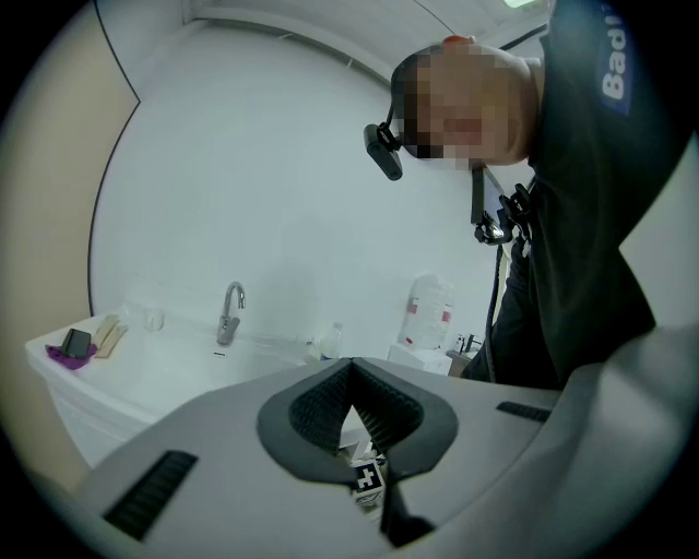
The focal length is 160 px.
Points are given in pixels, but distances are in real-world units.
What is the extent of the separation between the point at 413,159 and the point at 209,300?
1.526m

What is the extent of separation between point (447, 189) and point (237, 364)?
1889 millimetres

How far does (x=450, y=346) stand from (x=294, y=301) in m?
1.556

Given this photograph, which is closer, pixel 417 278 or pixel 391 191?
pixel 391 191

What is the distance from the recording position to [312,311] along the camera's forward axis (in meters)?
0.768

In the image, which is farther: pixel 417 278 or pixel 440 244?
pixel 440 244

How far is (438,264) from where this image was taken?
1216mm

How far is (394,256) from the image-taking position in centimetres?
98.9

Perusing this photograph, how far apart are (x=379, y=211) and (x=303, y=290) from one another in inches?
24.45

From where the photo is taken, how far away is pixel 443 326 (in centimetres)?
91.7

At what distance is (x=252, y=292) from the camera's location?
637 millimetres

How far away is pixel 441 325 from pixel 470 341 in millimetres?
1111

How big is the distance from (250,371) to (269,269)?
0.421 meters

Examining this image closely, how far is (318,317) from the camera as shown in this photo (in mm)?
782

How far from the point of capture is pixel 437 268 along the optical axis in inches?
47.71

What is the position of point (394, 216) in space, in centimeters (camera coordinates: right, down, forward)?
(28.2, -39.4, 97.2)

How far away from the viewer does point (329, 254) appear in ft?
2.590

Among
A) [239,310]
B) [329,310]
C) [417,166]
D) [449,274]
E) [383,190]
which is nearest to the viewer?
[239,310]

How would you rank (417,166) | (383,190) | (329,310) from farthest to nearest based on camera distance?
(417,166)
(383,190)
(329,310)

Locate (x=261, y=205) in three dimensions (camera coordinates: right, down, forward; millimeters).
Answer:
(-379, -319, 626)

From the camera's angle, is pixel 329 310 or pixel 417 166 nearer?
pixel 329 310

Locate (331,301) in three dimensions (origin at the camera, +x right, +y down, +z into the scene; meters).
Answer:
(-0.090, 0.111, 0.810)

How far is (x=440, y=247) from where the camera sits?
1.221 metres
